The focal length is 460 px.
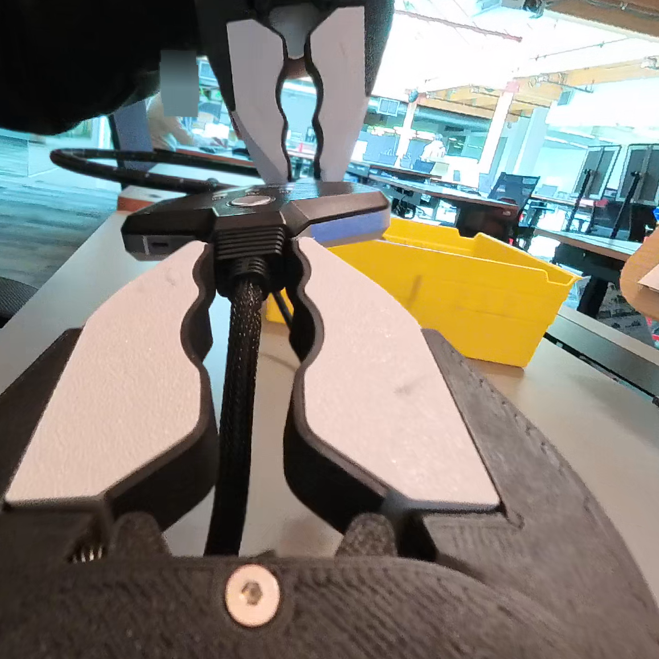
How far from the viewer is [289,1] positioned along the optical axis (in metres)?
0.206

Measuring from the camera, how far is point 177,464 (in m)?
0.068

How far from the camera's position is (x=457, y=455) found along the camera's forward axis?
76 millimetres

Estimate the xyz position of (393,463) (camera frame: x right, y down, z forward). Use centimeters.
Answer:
(0.8, 1.9, 7.4)

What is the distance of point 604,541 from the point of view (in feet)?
0.228

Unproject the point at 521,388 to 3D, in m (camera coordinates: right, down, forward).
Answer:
(0.161, 0.047, 0.460)

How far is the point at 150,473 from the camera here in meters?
0.065

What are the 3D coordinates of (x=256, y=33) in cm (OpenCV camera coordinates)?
(-3.8, -14.3, 20.2)

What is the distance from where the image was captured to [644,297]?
18.34 inches

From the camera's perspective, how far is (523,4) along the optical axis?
471.8 centimetres

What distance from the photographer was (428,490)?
71 millimetres

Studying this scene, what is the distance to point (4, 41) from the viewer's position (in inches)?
10.94
